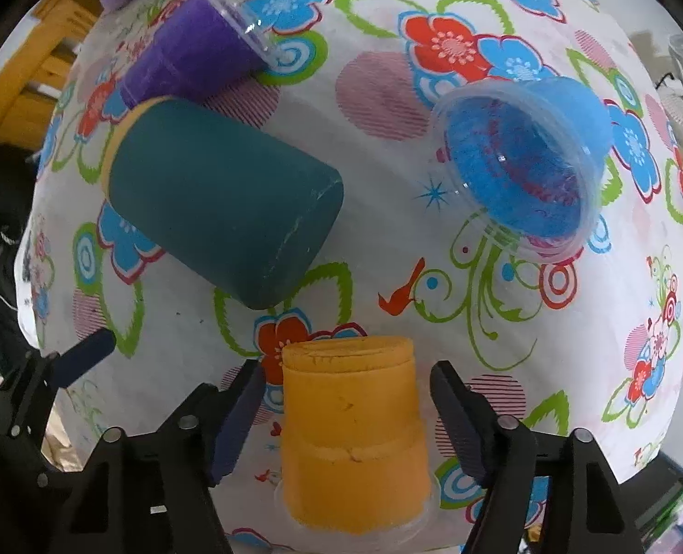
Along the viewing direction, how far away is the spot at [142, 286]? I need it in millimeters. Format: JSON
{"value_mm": 150}
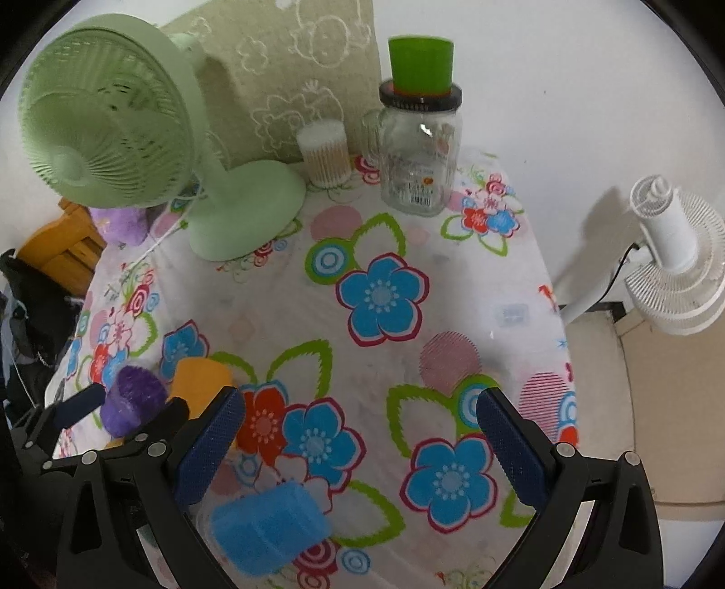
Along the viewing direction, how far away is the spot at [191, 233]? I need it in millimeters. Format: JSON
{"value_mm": 318}
